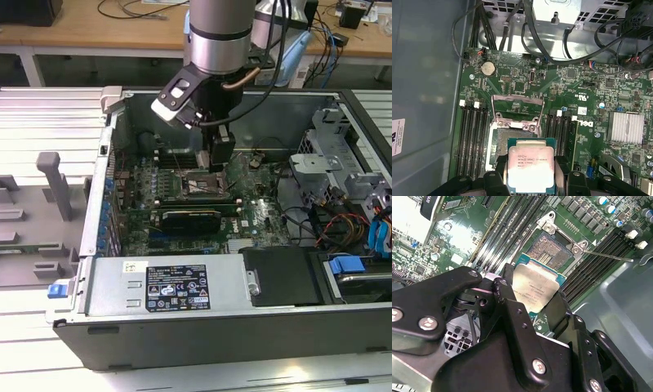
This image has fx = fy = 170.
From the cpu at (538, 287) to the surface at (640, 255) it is 16 cm.
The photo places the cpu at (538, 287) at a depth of 15 cm.
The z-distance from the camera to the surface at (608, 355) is 10 cm.
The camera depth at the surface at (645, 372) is 14 cm.
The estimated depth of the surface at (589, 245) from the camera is 22 cm.
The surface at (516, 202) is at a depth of 19 cm.
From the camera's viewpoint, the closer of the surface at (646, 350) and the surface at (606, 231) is the surface at (646, 350).
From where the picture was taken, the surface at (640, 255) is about 22 cm away.
